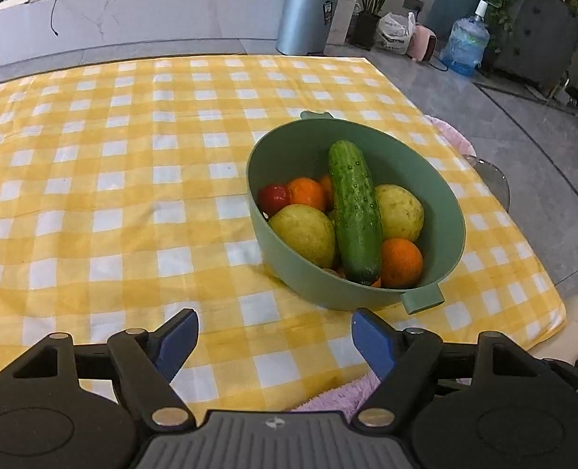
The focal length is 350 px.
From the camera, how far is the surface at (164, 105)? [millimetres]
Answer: around 435 millimetres
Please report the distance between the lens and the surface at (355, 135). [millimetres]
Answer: around 347 millimetres
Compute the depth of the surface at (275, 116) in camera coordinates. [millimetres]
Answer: around 463 millimetres
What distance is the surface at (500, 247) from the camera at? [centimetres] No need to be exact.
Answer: around 40 centimetres
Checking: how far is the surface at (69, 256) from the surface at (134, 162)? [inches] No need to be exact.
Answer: around 5 inches
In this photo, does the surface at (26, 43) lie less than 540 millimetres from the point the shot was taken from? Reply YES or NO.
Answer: NO
